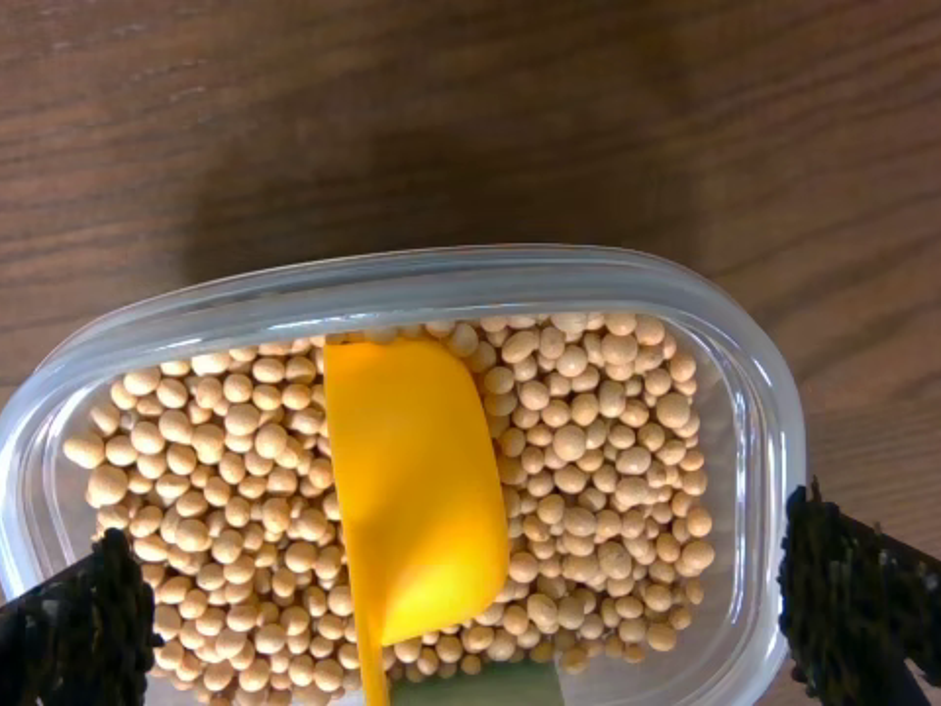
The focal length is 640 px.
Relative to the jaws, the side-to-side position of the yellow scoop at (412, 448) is 0.006 m left.
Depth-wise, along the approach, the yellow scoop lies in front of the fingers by 0.035 m.
